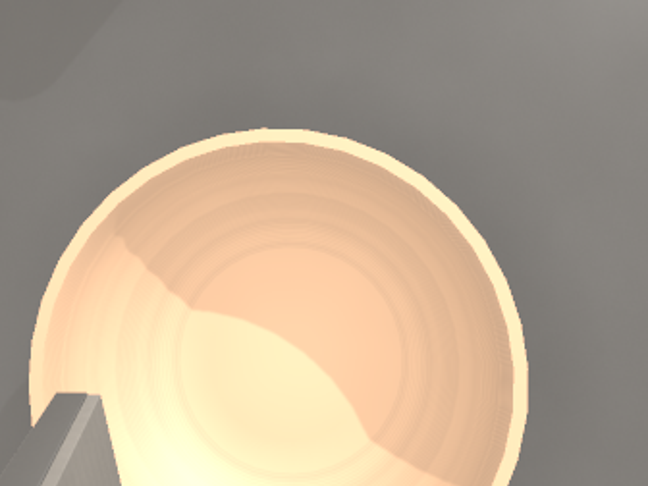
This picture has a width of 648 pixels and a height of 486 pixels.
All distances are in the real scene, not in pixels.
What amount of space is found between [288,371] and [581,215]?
0.09 meters

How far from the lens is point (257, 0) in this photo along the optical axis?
186 mm

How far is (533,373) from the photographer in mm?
175

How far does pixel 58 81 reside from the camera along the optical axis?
190mm

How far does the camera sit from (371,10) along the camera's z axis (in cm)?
18.3

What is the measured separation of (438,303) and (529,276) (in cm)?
2.9

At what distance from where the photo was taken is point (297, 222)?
0.17m

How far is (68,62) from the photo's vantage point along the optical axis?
0.19 metres

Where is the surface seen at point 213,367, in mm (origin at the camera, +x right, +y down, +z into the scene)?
(-30, 33, 178)

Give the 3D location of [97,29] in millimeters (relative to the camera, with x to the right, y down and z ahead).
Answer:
(-66, -62, 190)

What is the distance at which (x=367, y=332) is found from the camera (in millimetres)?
175

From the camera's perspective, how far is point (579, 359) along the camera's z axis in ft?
0.57

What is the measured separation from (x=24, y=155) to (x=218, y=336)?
7.8 centimetres
